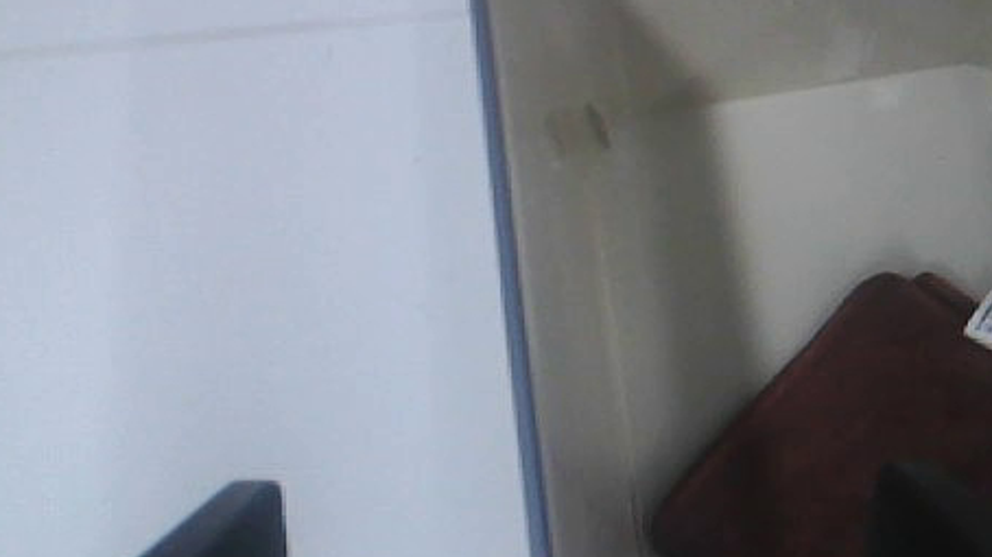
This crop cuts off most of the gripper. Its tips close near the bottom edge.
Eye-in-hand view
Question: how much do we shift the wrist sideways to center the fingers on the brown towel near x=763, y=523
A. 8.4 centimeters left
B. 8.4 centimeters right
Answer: B.

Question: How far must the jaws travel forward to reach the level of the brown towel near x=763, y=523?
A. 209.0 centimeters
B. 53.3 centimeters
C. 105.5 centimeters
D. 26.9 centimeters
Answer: D.

